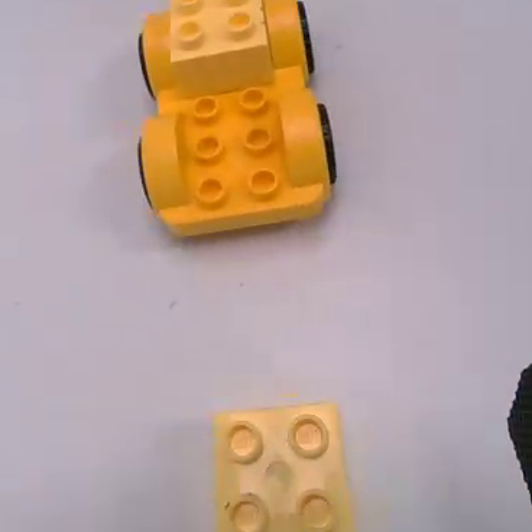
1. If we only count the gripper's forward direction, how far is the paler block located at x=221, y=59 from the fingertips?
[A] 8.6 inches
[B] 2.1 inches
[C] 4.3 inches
[C] 4.3 inches
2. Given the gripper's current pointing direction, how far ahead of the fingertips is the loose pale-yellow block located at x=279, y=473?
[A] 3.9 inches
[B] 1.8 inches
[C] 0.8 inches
[C] 0.8 inches
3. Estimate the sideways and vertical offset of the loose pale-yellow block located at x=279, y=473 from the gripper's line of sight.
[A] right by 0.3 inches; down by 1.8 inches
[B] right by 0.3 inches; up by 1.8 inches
[A] right by 0.3 inches; down by 1.8 inches
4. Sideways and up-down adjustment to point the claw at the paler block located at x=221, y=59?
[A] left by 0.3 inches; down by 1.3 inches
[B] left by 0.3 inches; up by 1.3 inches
[B] left by 0.3 inches; up by 1.3 inches
